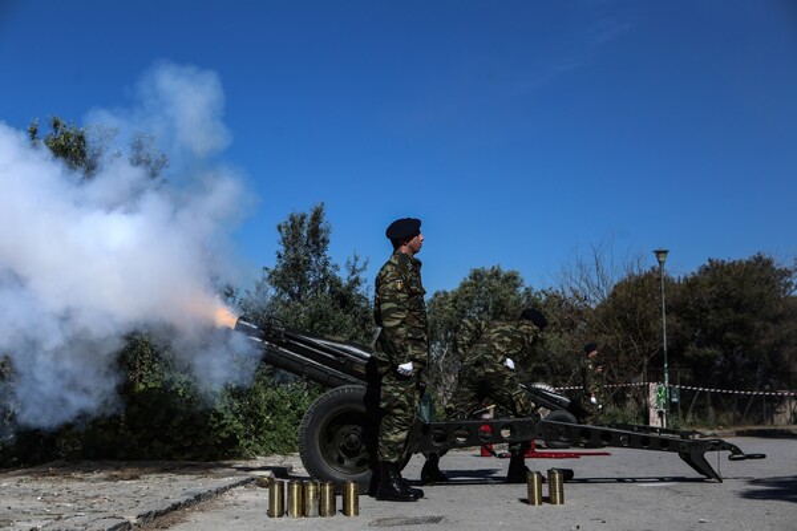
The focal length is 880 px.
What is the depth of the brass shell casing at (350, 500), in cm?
657.4
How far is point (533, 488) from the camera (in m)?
7.043
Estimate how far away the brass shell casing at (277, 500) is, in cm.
657.0
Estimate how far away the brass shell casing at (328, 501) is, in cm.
660.5
